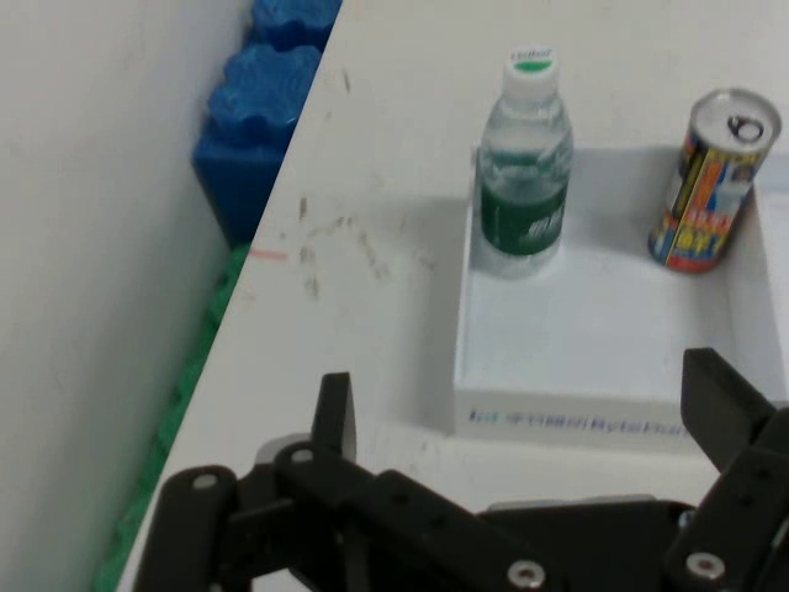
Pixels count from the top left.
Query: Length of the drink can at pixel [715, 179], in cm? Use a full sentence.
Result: At its longest, the drink can at pixel [715, 179] measures roughly 13.7 cm.
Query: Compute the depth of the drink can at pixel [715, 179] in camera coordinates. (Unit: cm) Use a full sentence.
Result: In camera coordinates, the drink can at pixel [715, 179] has a depth of 47.4 cm.
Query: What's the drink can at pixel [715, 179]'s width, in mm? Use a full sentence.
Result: A grasp on the drink can at pixel [715, 179] requires a jaw opening of about 47 mm.
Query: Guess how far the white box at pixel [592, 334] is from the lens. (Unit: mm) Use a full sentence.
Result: The distance from the camera to the white box at pixel [592, 334] is 538 mm.
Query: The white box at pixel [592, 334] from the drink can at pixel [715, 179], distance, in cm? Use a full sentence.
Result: The white box at pixel [592, 334] and the drink can at pixel [715, 179] sit about 13.4 cm from each other.
